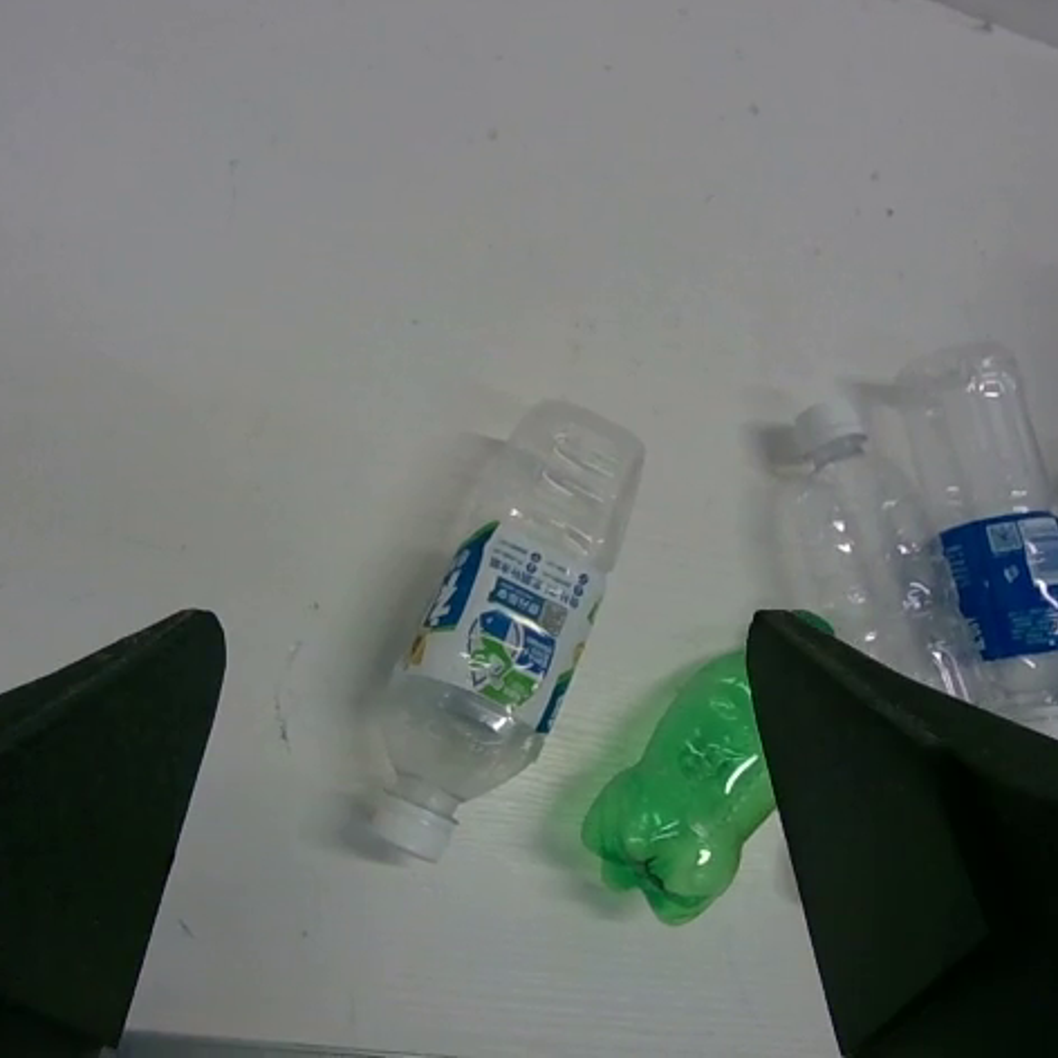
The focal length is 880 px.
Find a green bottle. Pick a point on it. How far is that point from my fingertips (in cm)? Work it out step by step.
Where the fingertips would meet: at (482, 628), depth ≈ 14.9 cm
Green bottle: at (669, 823), depth ≈ 34.1 cm
Forward = object depth - fingertip depth = 34.1 - 14.9 = 19.2 cm
Right of the fingertips ≈ 6.5 cm
Down from the fingertips ≈ 9.7 cm
Straight-line distance = sqrt(forward^2 + right^2 + down^2) = sqrt(19.2^2 + 6.5^2 + 9.7^2) = 22.5 cm
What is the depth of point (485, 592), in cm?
33.4
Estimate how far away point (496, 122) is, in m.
0.479
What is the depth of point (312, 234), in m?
0.429
